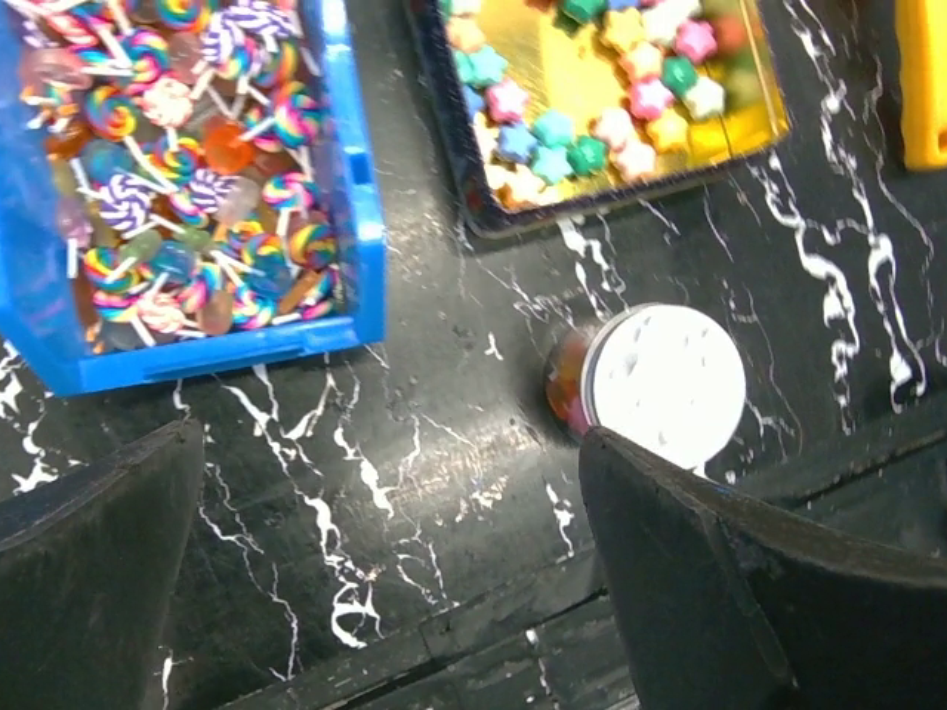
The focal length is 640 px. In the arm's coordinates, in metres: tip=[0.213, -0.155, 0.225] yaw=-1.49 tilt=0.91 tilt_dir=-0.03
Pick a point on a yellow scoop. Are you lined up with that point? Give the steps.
Yellow scoop: pixel (925, 65)
Where the gripper would land if lowered vertically: (339, 403)
Error right in the picture ≈ 0.343 m
Error up in the picture ≈ 0.201 m
Picture right, in the arm's axes = (cos(yaw), sin(yaw)) = (cos(-1.49), sin(-1.49)) = (0.081, -0.997)
Picture up, in the arm's axes = (-sin(yaw), cos(yaw)) = (0.997, 0.081)
Move = error right * picture right + error up * picture up = 0.343 * (0.081, -0.997) + 0.201 * (0.997, 0.081) = (0.228, -0.326) m
Goal = tip + move = (0.213, -0.155) + (0.228, -0.326) = (0.441, -0.481) m
Distance to move = sqrt(0.228^2 + (-0.326)^2) = 0.398 m
Lined up (within 0.02 m)? 0.398 >= 0.02, so no
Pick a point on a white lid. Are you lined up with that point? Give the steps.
White lid: pixel (669, 370)
Where the gripper would land if lowered vertically: (339, 403)
Error right in the picture ≈ 0.159 m
Error up in the picture ≈ 0.018 m
Picture right, in the arm's axes = (cos(yaw), sin(yaw)) = (cos(-1.49), sin(-1.49)) = (0.081, -0.997)
Picture up, in the arm's axes = (-sin(yaw), cos(yaw)) = (0.997, 0.081)
Move = error right * picture right + error up * picture up = 0.159 * (0.081, -0.997) + 0.018 * (0.997, 0.081) = (0.031, -0.157) m
Goal = tip + move = (0.213, -0.155) + (0.031, -0.157) = (0.244, -0.312) m
Distance to move = sqrt(0.031^2 + (-0.157)^2) = 0.160 m
Lined up (within 0.02 m)? 0.160 >= 0.02, so no
